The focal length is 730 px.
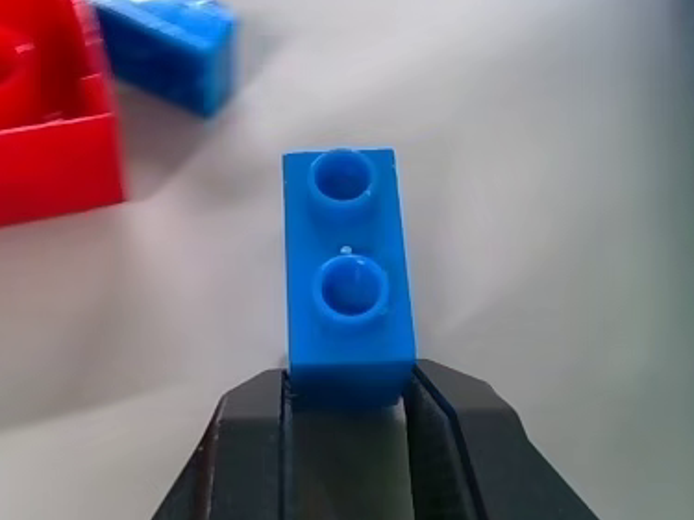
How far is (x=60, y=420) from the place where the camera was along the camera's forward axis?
0.10 metres

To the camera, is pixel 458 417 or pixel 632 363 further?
pixel 632 363

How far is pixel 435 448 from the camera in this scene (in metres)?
0.08

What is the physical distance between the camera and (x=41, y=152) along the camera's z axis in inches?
4.00

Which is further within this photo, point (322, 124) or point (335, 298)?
point (322, 124)

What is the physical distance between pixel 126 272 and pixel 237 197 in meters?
0.02

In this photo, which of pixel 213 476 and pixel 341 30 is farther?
pixel 341 30

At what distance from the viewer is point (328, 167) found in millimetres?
101

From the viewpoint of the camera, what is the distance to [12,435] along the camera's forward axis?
3.86 inches

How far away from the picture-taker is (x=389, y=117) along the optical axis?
0.432 ft

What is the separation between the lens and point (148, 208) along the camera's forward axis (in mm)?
118

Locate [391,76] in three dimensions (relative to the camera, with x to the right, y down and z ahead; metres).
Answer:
(0.008, -0.033, 0.136)

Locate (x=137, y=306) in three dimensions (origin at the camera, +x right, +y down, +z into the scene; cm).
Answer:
(-3.2, 0.7, 11.0)

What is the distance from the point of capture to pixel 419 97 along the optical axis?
134mm

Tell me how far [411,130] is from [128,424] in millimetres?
69

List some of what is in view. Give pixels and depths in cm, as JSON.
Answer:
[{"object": "small blue brick", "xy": [352, 282], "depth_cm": 9.3}]

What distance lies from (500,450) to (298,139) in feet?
0.23
